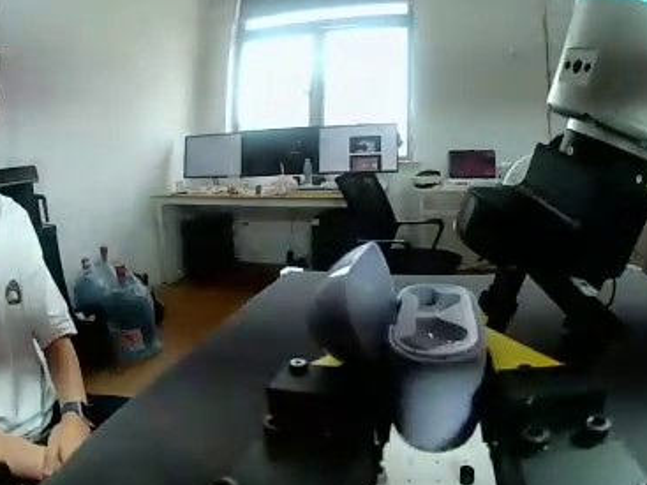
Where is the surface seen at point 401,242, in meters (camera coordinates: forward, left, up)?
(1.744, -0.368, -0.001)

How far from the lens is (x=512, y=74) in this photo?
2.31 metres

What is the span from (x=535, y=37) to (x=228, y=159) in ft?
8.49

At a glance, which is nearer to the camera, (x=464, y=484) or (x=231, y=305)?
(x=464, y=484)

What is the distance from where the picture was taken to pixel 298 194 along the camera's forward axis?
2.30 meters

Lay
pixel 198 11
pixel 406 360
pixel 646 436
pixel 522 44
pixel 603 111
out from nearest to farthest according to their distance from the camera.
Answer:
pixel 406 360
pixel 603 111
pixel 646 436
pixel 522 44
pixel 198 11

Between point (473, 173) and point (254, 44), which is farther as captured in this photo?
point (254, 44)

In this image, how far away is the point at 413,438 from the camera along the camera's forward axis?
0.304ft

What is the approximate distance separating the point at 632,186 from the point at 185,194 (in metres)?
2.77

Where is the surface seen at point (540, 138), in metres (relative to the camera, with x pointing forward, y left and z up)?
(2.331, -1.587, 0.764)

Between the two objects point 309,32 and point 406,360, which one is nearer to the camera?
point 406,360

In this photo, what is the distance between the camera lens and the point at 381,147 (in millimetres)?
2509

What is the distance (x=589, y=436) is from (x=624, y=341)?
0.40 m

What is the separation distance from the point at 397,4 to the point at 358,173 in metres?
1.59

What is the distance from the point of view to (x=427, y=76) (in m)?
2.53

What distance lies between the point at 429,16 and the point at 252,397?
293.0 centimetres

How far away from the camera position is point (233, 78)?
10.151 ft

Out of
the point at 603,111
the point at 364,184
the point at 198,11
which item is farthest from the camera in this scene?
the point at 198,11

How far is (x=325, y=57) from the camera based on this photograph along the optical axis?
2830 millimetres

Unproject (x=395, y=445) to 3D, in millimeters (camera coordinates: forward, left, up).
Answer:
(257, -45, -160)

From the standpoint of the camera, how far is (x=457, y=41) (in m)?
2.39

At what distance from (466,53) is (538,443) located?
9.614ft

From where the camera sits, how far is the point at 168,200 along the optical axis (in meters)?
2.63
